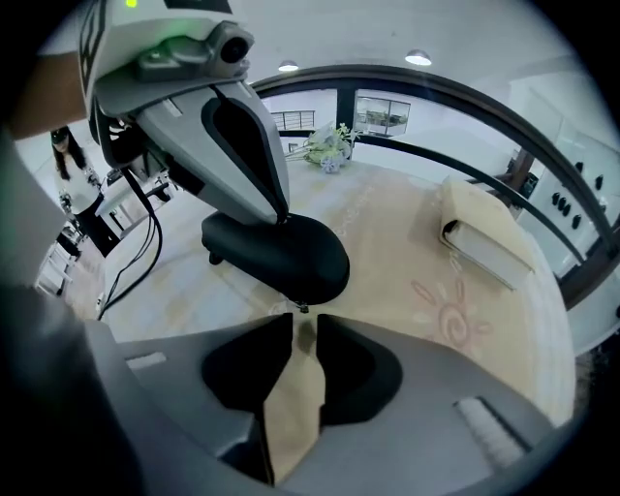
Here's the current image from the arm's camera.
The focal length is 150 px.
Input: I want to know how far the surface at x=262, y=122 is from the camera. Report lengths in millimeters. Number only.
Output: 86
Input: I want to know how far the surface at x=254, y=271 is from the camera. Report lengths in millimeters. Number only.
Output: 108
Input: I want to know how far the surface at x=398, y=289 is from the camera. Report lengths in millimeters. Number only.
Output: 124
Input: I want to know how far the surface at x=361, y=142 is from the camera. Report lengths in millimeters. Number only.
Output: 416
